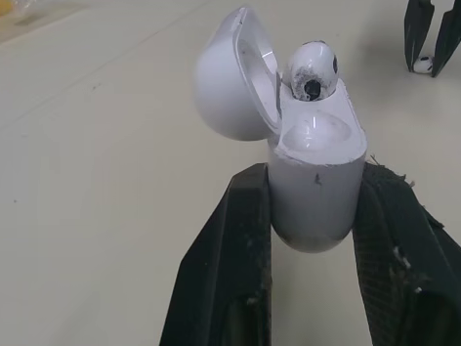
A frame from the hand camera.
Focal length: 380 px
(1) Is the strip of image to the left of the earbud @ (312, 69) wider than the strip to its right?
Solution: yes
(2) Which would survive longer if the image were gradually cropped from the left: the lid or the earbud @ (312, 69)?
Solution: the earbud
